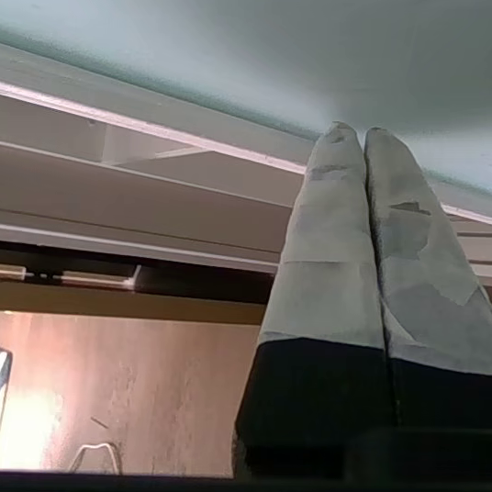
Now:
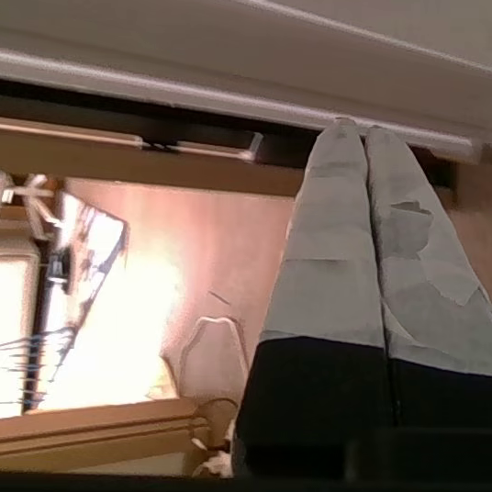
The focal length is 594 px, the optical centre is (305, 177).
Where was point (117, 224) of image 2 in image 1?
[2, 355]
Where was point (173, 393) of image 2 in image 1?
out of view
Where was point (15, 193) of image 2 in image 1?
out of view
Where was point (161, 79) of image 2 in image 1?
[31, 228]
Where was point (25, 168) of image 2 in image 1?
out of view
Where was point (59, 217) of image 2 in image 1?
out of view
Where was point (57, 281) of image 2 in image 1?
out of view
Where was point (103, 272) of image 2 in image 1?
out of view
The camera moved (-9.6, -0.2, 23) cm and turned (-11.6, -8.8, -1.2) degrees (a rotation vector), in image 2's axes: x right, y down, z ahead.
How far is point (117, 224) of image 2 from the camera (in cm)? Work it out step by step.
In image 1: (2, 355)
Lens distortion: small
Without the rotation = (2, 355) rotated by (11.6, 8.8, 1.2) degrees = (116, 218)
Disparity in y = 218 - 224 = -6 px, too small to triangulate
Estimated depth ≈ 263.7 cm
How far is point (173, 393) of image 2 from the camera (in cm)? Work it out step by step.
In image 1: out of view, so can't triangulate
Estimated depth ≈ 203.4 cm
